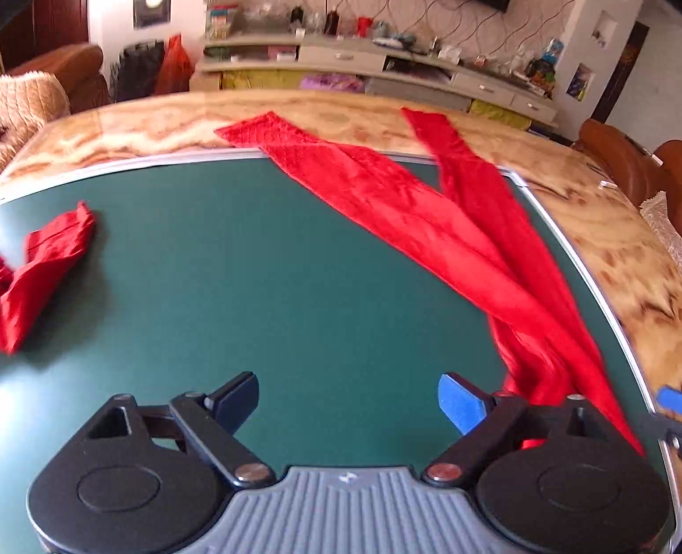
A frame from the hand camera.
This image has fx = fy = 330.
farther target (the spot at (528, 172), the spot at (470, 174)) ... spot at (528, 172)
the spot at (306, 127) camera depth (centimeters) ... 46.4
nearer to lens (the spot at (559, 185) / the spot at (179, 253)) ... spot at (179, 253)
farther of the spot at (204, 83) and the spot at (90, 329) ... spot at (204, 83)
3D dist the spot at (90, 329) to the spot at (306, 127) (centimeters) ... 40.6
